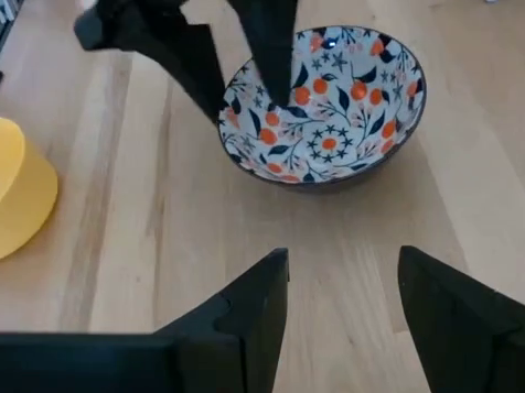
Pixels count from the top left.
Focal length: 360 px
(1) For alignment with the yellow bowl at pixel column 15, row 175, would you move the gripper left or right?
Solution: Left
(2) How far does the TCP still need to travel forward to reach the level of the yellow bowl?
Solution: 137 millimeters
